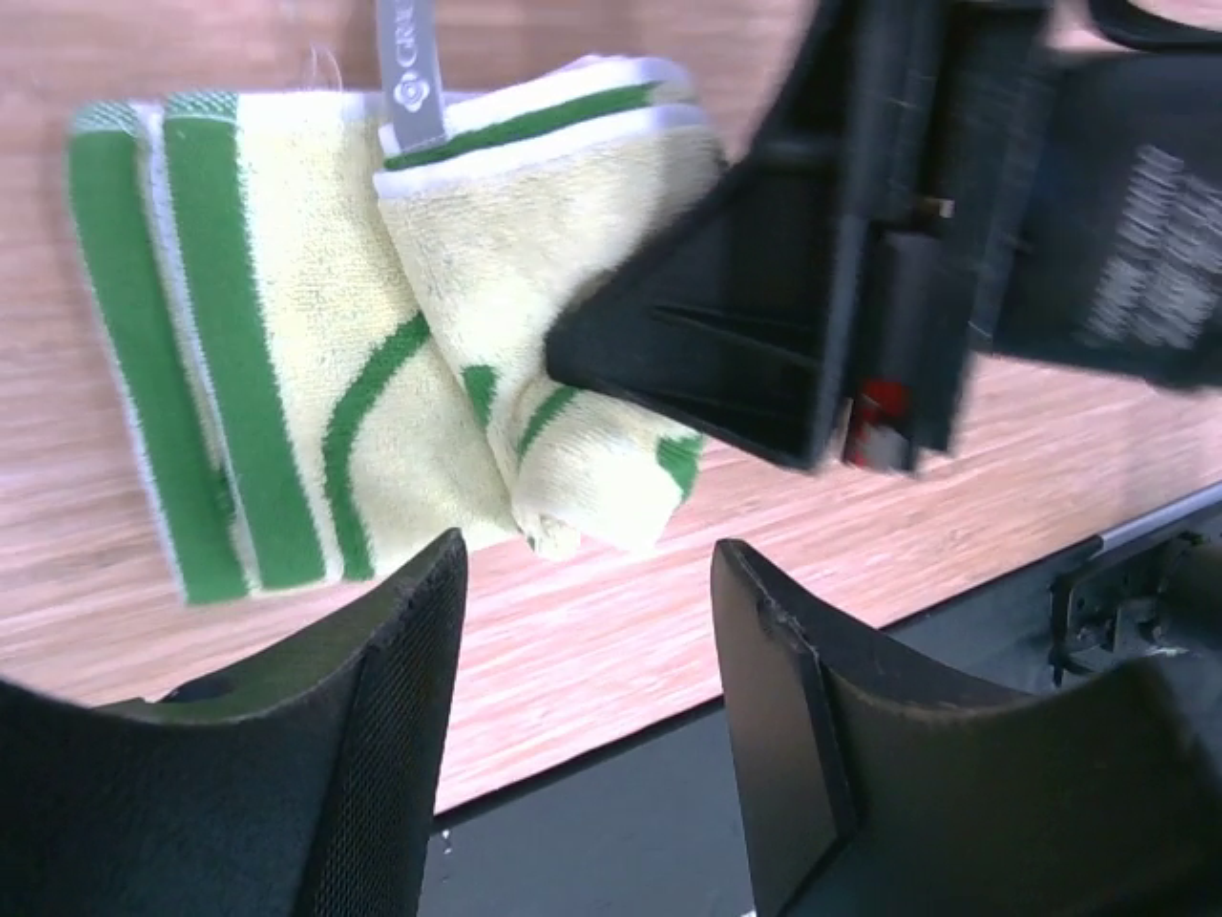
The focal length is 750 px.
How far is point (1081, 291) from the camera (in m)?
0.12
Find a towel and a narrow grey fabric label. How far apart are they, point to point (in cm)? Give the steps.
Towel: at (562, 167), depth ~ 16.5 cm
Narrow grey fabric label: at (409, 58), depth ~ 16.1 cm
Gap across the image ~ 4.0 cm
Depth gap = 16.5 - 16.1 = 0.4 cm
Straight-line distance = sqrt(gap across the image**2 + depth gap**2) = sqrt(4.0**2 + 0.4**2) = 4.0 cm
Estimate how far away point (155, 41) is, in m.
0.17
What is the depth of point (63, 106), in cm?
16.5
